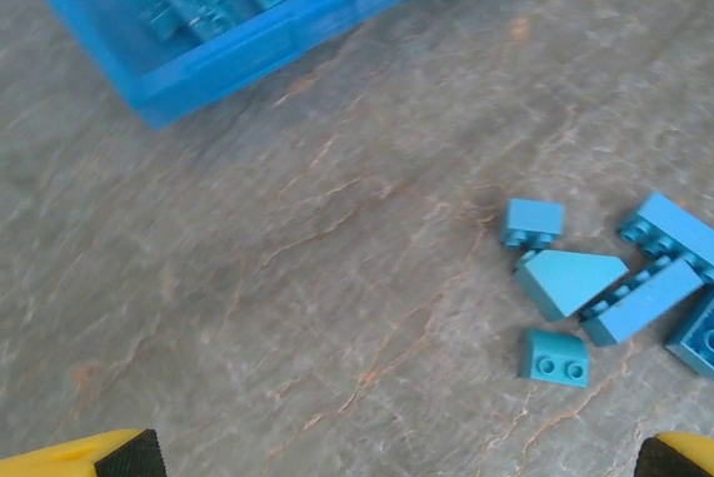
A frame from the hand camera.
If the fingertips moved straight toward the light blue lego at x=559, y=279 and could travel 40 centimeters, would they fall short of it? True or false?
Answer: False
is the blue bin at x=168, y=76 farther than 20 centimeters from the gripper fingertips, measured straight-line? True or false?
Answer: True
